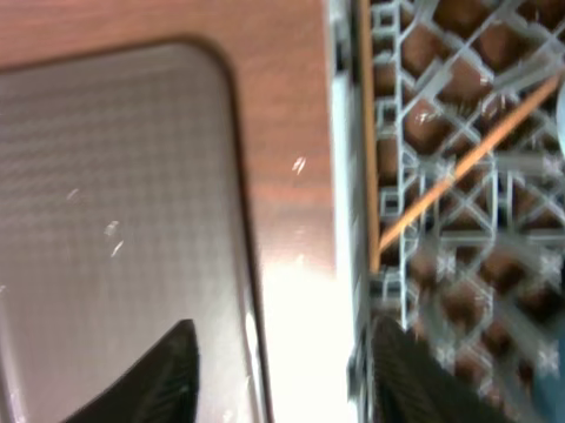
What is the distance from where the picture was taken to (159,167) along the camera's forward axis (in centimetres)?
33.9

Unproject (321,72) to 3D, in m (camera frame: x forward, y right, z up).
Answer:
(0.299, 0.031, 0.110)

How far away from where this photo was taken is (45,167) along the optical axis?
36.3cm

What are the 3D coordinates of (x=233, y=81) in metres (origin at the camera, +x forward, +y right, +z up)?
(0.316, -0.040, 0.108)

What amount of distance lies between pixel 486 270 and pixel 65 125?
15.02 inches

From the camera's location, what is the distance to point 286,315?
335 millimetres

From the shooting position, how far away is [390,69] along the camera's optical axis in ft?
0.91

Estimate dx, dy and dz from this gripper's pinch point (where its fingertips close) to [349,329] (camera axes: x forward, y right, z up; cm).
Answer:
(12.3, 3.7, -3.3)

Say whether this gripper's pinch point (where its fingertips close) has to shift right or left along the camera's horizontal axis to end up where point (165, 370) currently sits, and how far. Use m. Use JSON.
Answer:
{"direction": "left", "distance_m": 0.023}

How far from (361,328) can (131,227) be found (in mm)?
225

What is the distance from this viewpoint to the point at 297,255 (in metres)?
0.33

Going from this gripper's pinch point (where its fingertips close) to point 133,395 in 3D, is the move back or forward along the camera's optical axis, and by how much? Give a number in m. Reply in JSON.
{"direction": "back", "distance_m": 0.033}

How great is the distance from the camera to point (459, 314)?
29.3 centimetres

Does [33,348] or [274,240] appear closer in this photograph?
[274,240]

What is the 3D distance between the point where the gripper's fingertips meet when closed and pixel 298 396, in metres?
0.28

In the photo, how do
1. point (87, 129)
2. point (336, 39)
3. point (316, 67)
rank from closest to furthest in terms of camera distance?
point (336, 39)
point (316, 67)
point (87, 129)

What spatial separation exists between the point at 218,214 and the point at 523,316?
0.824ft

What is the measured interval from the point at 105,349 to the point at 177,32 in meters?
0.30

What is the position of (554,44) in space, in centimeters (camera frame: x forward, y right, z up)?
(24.3, 17.8, 10.9)

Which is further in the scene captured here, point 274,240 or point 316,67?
point 274,240

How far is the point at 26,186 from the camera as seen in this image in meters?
0.37

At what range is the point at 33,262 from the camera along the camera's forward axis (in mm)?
379

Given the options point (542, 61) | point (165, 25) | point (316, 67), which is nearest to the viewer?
point (542, 61)

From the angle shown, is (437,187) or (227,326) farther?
(227,326)

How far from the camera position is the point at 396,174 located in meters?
0.28

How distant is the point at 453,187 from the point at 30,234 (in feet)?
1.27

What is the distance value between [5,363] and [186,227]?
26.1 cm
